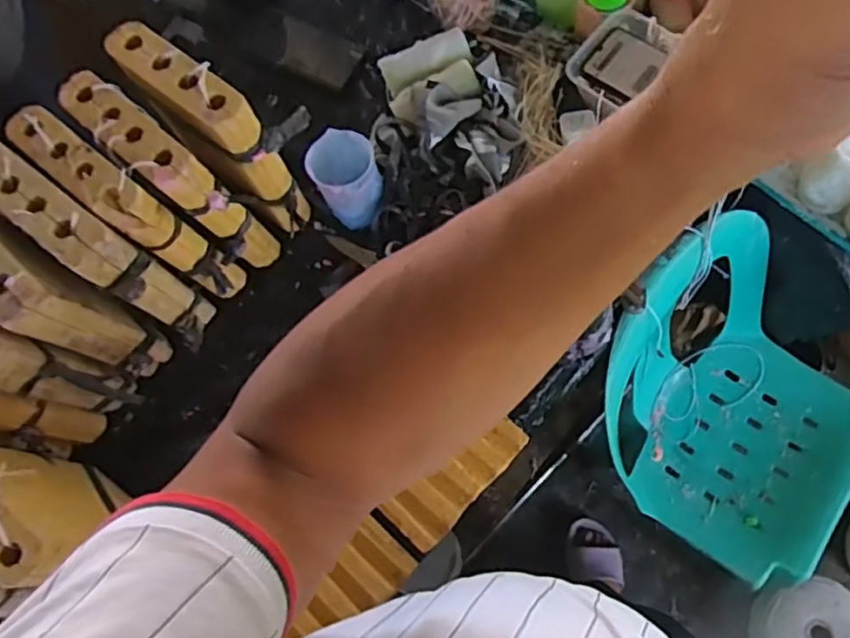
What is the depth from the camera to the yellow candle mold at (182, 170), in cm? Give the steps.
Opposite edges: (67, 81), (272, 264)
Actual span across the view ≈ 29.3 cm
Span in pixels = sqrt((272 - 67)^2 + (264 - 81)^2) = 275 px
Focal length ≈ 650 px
Distance = focal length * actual span / span in pixels = 650 * 29.3 / 275 = 69.3 cm
